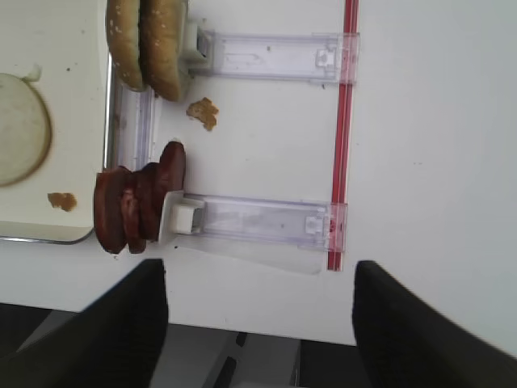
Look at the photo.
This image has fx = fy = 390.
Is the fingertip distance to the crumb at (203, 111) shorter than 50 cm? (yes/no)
Yes.
